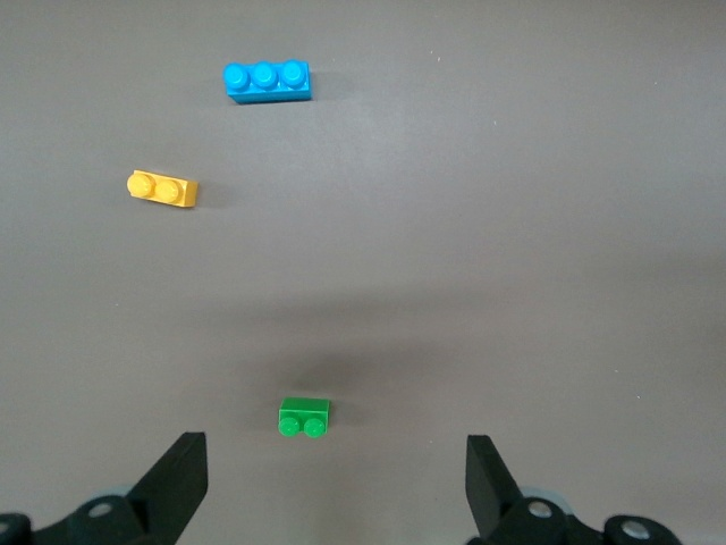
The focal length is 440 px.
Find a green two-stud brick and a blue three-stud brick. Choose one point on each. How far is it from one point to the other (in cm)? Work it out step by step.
Green two-stud brick: at (301, 413), depth ≈ 56.3 cm
Blue three-stud brick: at (263, 82), depth ≈ 48.2 cm
Offset across the image ≈ 39.1 cm
Depth offset = 56.3 - 48.2 = 8.1 cm
Straight-line distance = sqrt(offset across the image^2 + depth offset^2) = sqrt(39.1^2 + 8.1^2) = 39.9 cm
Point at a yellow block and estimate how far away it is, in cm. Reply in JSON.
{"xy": [148, 186], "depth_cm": 50.1}
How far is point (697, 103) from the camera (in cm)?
55.4
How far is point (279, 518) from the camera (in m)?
0.63
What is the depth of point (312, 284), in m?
0.57
